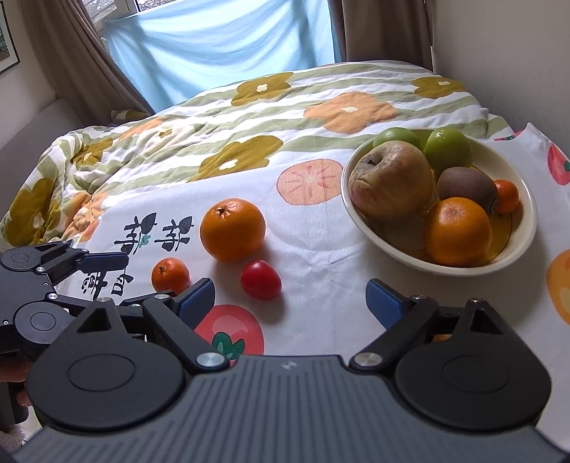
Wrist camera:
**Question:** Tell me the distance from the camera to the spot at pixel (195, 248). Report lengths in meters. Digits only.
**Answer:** 0.277

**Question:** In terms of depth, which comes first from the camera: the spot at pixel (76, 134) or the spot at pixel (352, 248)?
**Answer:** spot at pixel (352, 248)

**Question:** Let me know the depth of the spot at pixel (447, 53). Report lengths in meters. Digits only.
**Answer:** 0.896

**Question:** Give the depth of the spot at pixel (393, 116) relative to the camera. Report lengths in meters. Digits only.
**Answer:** 0.702

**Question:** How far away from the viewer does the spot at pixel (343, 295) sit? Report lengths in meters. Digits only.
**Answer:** 0.207

